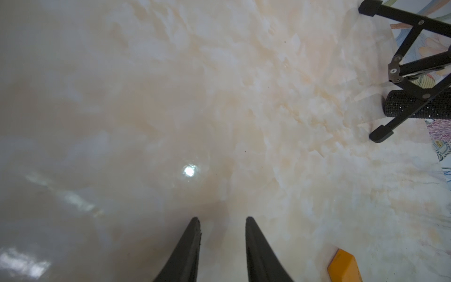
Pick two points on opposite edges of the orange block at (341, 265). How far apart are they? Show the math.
Real size: about 2.8 cm
Edge pixels: (328, 265), (357, 265)
Apparent size = 357 - 328 = 29 px
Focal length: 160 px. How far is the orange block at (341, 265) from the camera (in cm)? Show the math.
Depth = focal length * real size / apparent size = 160 * 2.8 / 29 = 15.4 cm
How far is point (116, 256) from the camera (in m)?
0.078
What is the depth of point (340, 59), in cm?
18.7
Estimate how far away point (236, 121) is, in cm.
11.5
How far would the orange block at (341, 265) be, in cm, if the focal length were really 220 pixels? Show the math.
Depth = focal length * real size / apparent size = 220 * 2.8 / 29 = 21.2 cm
